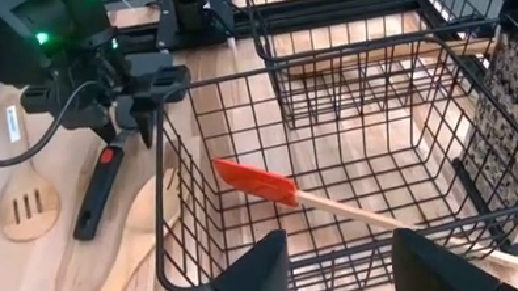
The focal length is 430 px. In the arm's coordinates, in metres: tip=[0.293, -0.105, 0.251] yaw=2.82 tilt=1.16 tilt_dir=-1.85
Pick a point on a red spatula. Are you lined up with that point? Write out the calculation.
Red spatula: pixel (259, 182)
Going straight down, the gripper lands: below the picture
Offset right in the picture: about -0.081 m
Offset up in the picture: about 0.229 m
Picture right, in the arm's axes = (cos(yaw), sin(yaw)) = (cos(2.82), sin(2.82)) = (-0.949, 0.316)
Picture up, in the arm's axes = (-sin(yaw), cos(yaw)) = (-0.316, -0.949)
Move = offset right * picture right + offset up * picture up = -0.081 * (-0.949, 0.316) + 0.229 * (-0.316, -0.949) = (0.005, -0.243) m
Target = tip + move = (0.293, -0.105) + (0.005, -0.243) = (0.298, -0.348) m
Length of the move = sqrt(0.005^2 + (-0.243)^2) = 0.243 m
Lined up (within 0.02 m)? 0.243 >= 0.02, so no
